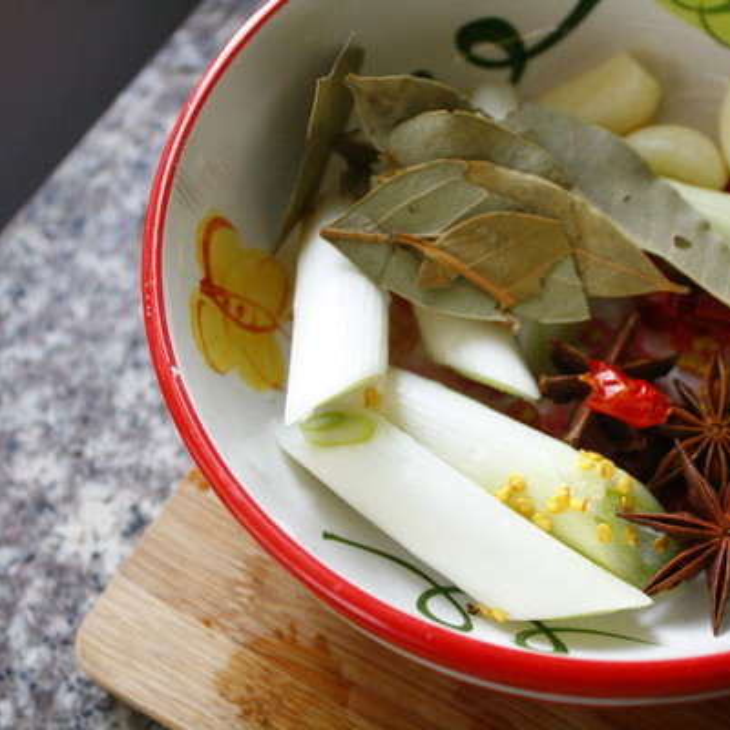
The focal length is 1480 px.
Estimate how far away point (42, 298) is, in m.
0.265
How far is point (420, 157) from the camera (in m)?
0.220
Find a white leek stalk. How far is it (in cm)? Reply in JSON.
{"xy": [453, 521], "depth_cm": 19.9}
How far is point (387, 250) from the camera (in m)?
0.217
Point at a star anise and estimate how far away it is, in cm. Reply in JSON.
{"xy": [721, 537], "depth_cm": 20.6}
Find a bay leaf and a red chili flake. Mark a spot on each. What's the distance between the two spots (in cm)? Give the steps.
Bay leaf: pixel (495, 192), depth ~ 21.9 cm
Red chili flake: pixel (625, 396), depth ~ 21.5 cm
Difference across the image ~ 3.5 cm
Depth difference = 21.9 - 21.5 = 0.4 cm
Distance = sqrt(difference across the image**2 + depth difference**2) = sqrt(3.5**2 + 0.4**2) = 3.5 cm
